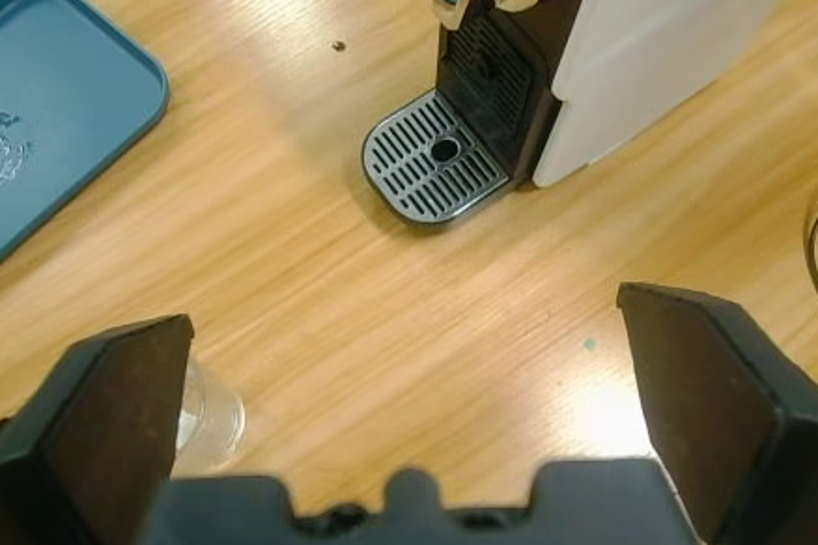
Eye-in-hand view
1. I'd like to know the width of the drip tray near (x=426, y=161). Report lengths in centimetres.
about 7.2 cm
